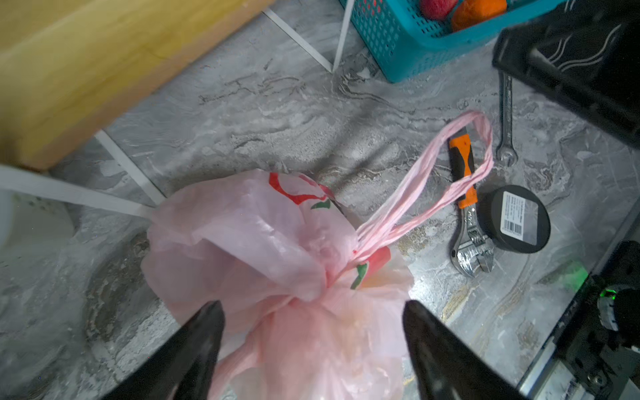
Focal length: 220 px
Give me the range from the camera to the black tin at pixel <519, 218>. Give it in metres. No need to be exact. Format: JSON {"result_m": 0.29}
What's the distance between the wrench at pixel <466, 214> and the black tin at pixel <519, 218> (metres)? No need to be exact. Format: JSON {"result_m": 0.06}
Work out how far the wrench at pixel <466, 214> is from the camera's viewpoint. Give it in metres. No need to be exact. Format: JSON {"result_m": 0.29}
Please report the distance between the lens and the point at <504, 389>. Give it in metres. No need to be exact. Format: JSON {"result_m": 0.05}
How much distance separates the camera from the point at <330, 26> (metres)? No need to be exact. Format: JSON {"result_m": 0.36}
